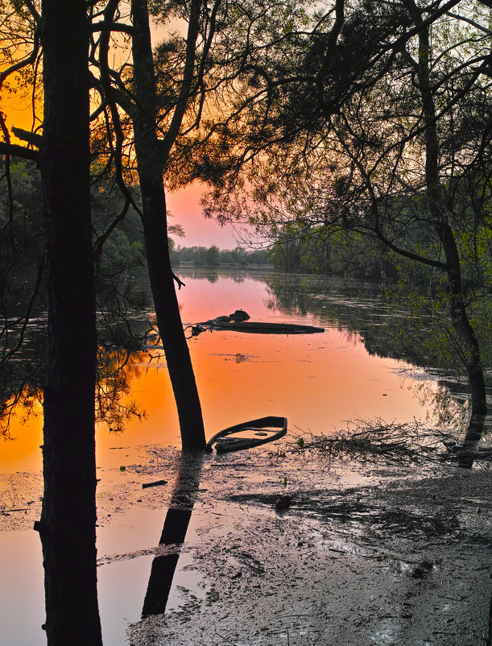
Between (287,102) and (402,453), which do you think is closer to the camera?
(287,102)

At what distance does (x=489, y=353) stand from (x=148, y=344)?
1308 cm

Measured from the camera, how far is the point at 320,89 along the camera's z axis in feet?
18.2

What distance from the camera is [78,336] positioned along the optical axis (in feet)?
12.5

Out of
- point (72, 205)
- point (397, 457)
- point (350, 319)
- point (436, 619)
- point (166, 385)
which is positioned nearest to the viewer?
point (72, 205)

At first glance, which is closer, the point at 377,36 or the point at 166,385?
the point at 377,36

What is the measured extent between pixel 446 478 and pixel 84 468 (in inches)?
235

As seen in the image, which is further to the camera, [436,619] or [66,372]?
[436,619]

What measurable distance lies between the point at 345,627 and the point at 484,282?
867cm

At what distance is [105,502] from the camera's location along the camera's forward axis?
8.16 m

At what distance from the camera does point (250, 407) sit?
14516 mm

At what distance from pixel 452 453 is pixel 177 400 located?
4.53m

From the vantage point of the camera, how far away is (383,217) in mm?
7469

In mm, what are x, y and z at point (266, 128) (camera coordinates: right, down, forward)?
(205, -1901, 6211)

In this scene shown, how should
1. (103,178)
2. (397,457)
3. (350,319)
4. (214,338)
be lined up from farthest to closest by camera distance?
1. (350,319)
2. (214,338)
3. (397,457)
4. (103,178)

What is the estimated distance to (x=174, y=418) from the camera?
1360 centimetres

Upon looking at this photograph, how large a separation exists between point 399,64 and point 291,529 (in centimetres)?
482

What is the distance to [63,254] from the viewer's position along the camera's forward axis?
3764 millimetres

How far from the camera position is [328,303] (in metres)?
41.8

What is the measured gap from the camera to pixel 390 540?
6.15 meters

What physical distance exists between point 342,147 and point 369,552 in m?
4.47

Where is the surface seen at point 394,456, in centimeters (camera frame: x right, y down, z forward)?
(234, 211, 1004)

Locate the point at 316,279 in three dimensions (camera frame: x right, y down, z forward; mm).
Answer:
(7229, -4529, 65562)
